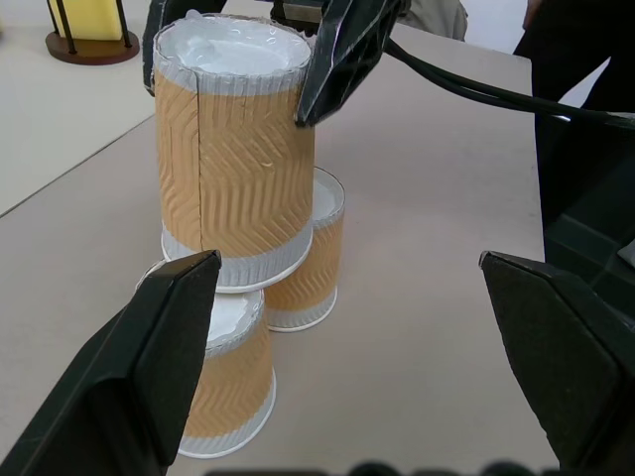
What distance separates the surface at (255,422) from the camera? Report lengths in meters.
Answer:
It's about 0.196 meters away.
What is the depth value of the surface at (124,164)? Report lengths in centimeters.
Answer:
Depth: 33.7 centimeters.
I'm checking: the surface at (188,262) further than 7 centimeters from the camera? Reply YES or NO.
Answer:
YES
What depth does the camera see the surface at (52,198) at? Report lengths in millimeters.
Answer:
The depth is 298 millimeters.
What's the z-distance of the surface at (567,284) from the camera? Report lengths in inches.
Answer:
Close to 3.0 inches.
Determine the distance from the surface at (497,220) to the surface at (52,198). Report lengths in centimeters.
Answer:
Around 36.9 centimeters.
